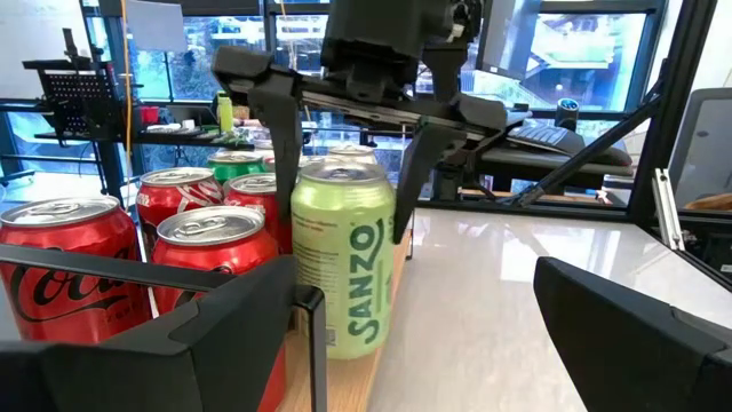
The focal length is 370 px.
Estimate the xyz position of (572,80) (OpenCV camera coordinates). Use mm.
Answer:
(1790, -1133, 3229)

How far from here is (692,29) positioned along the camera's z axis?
60.1 centimetres

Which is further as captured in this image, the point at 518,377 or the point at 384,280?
the point at 518,377

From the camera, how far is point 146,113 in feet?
9.232

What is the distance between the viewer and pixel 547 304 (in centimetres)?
9.8

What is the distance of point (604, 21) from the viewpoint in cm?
307.0

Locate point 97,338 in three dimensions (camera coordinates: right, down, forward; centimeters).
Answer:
(-15.8, 7.5, 21.3)

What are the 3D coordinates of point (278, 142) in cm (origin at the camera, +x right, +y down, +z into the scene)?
(-5.5, -4.1, 22.7)

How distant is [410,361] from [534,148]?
3.027 ft

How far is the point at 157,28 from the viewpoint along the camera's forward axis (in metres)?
3.048

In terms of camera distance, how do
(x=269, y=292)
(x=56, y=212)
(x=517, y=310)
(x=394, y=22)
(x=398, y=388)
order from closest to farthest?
(x=269, y=292) → (x=394, y=22) → (x=56, y=212) → (x=398, y=388) → (x=517, y=310)

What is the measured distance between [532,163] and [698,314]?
62.7 cm

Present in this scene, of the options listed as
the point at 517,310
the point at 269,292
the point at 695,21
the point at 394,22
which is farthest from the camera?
the point at 695,21

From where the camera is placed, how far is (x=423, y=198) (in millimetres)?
781

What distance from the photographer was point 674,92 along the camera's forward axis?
632mm

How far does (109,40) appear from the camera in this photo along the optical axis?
3024mm

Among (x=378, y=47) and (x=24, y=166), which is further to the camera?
(x=24, y=166)

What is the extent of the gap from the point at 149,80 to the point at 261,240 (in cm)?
385.3

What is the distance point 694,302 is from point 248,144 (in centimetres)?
217.4

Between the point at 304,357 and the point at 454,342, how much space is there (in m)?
0.164

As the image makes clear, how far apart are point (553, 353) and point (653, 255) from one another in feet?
1.151

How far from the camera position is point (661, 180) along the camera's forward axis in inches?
26.13

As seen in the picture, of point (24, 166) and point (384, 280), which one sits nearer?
point (384, 280)
